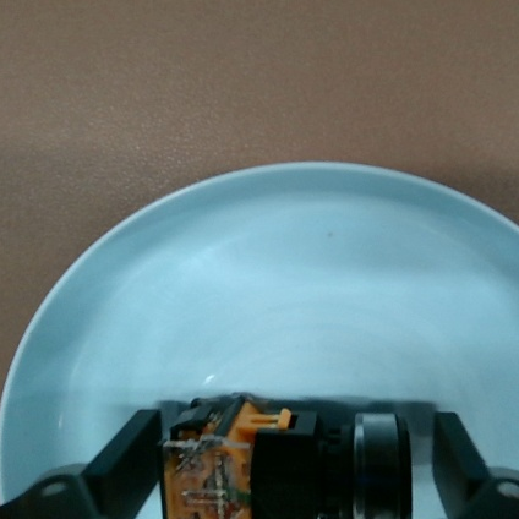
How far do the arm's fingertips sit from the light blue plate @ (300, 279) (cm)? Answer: 6.0 cm
